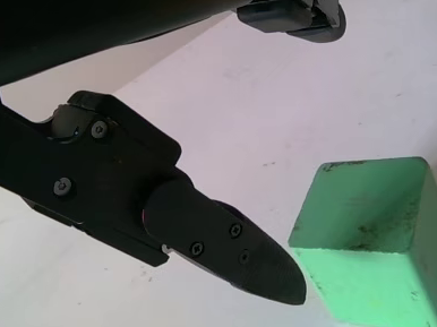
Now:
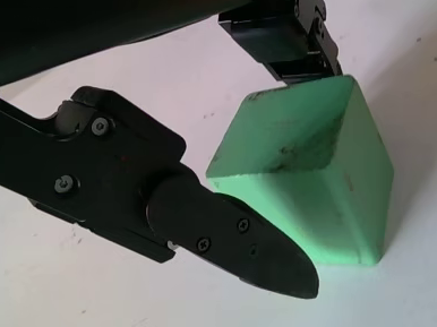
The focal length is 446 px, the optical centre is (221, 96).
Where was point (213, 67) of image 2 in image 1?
[275, 115]
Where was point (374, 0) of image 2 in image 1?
[433, 60]
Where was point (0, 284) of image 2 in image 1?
[82, 315]
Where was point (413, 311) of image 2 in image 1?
out of view
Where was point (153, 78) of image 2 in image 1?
[216, 121]
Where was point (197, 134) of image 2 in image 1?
[263, 183]
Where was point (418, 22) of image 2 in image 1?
out of view
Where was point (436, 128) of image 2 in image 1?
out of view
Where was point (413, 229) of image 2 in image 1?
out of view
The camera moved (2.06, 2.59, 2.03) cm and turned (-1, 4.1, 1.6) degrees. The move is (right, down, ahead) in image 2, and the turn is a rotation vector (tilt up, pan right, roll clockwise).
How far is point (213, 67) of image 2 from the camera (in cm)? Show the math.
Match in image 1: (275, 115)
Lens distortion: small
With the camera's turn undone = (275, 115) rotated by (1, -4.1, -1.6) degrees = (243, 106)
Parallax in y = 106 - 67 = 39 px
Pixels from centre = 106 - 96 = 10 px
Depth = (focal length · move down - pixels from centre · move ahead) / parallax = (446 · 2.59 - 10 · 2.03) / 39 = (1155.14 - 20.3) / 39 = 1134.84 / 39 = 29.1 cm
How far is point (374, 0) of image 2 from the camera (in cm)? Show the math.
Match in image 1: (433, 60)
Lens distortion: small
With the camera's turn undone = (433, 60) rotated by (1, -4.1, -1.6) degrees = (394, 48)
Parallax in y = 48 - 0 = 48 px
Pixels from centre = 48 - 96 = -48 px
Depth = (focal length · move down - pixels from centre · move ahead) / parallax = (446 · 2.59 - (-48) · 2.03) / 48 = (1155.14 - (-97.44)) / 48 = 1252.58 / 48 = 26.1 cm
